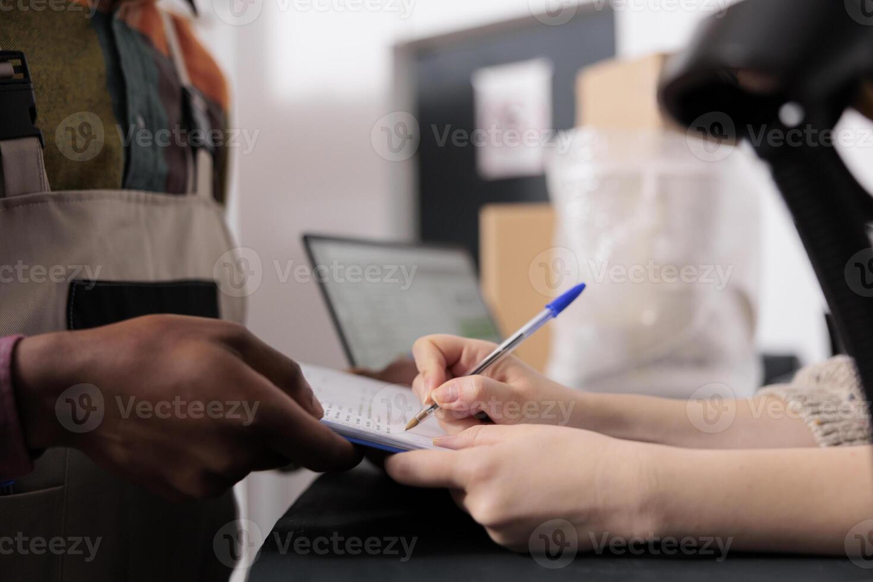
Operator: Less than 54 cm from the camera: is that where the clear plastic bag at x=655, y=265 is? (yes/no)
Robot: No.
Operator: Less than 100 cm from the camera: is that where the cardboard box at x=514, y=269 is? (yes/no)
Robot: No.
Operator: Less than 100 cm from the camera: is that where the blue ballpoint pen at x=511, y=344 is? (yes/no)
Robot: Yes.
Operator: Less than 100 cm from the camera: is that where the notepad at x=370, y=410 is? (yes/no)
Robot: Yes.
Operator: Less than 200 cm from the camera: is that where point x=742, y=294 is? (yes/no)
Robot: Yes.
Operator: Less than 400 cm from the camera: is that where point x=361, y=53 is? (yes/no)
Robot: Yes.
